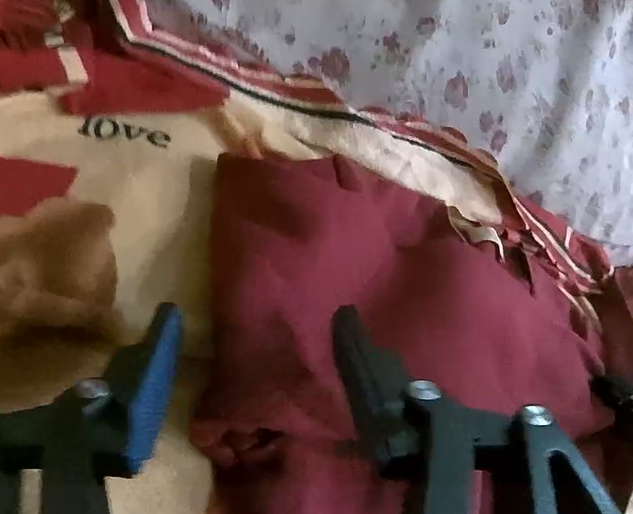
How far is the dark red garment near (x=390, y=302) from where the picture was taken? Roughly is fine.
19 cm from the camera.

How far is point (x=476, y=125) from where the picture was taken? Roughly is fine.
33 cm from the camera.

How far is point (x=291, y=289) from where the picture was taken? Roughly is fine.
15 cm from the camera.

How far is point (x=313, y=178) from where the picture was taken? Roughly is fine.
19 cm from the camera.

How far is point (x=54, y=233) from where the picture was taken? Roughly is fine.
14 cm from the camera.

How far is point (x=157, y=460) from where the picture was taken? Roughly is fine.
11 cm from the camera.

